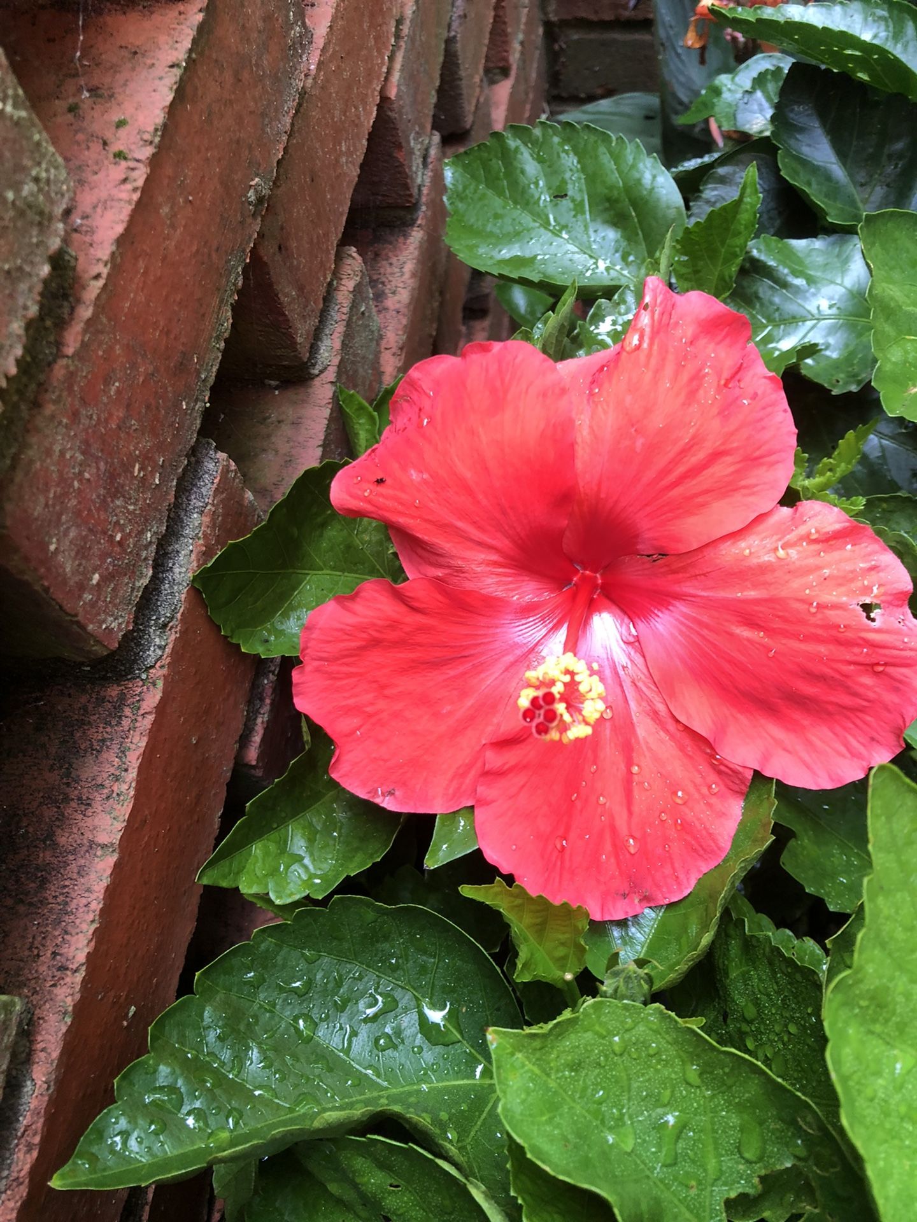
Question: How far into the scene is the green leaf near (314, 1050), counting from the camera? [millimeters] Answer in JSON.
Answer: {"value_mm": 268}

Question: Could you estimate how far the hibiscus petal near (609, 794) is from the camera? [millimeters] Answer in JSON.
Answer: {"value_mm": 274}

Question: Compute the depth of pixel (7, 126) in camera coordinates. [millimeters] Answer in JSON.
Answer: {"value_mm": 214}

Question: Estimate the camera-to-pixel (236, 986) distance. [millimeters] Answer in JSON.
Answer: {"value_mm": 272}

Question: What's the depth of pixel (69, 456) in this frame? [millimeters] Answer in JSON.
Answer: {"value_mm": 237}

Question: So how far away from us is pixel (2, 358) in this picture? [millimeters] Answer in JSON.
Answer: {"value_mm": 216}

